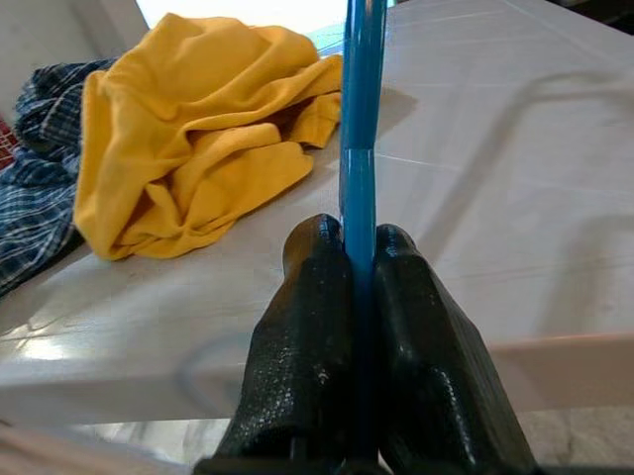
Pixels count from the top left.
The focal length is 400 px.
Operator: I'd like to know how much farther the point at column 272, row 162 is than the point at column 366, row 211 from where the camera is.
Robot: About 16.3 centimetres.
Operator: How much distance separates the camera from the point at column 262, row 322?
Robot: About 6.6 centimetres.
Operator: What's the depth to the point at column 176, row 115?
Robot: About 25.4 centimetres.
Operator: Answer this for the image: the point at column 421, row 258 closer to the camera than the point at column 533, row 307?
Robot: Yes.
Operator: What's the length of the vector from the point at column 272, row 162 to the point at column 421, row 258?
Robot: About 18.3 centimetres.
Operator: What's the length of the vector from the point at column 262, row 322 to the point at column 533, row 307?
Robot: About 10.7 centimetres.
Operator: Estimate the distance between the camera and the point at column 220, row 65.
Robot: About 26.9 centimetres.
